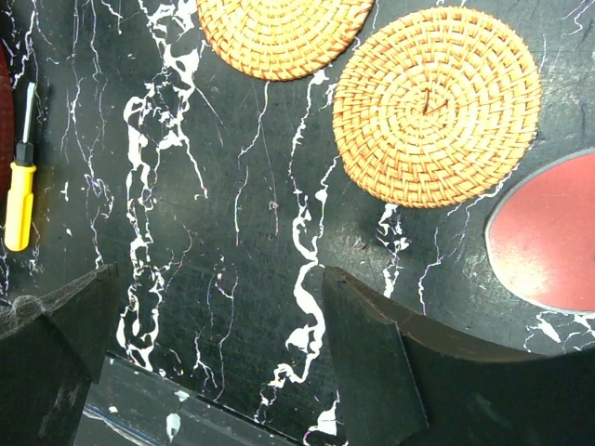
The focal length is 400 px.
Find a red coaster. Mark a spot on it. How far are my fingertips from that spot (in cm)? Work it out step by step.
Where the fingertips would meet: pixel (217, 275), depth ≈ 14.9 cm
Red coaster: pixel (564, 232), depth ≈ 19.5 cm
Ahead = object depth - fingertip depth = 19.5 - 14.9 = 4.6 cm
Right of the fingertips ≈ 16.7 cm
Down from the fingertips ≈ -1.5 cm
Total distance = √(ahead² + right² + down²) = √(4.6² + 16.7² + (-1.5)²) = 17.4 cm
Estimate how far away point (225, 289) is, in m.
0.29
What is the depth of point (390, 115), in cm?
21.3
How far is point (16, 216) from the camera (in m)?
0.35
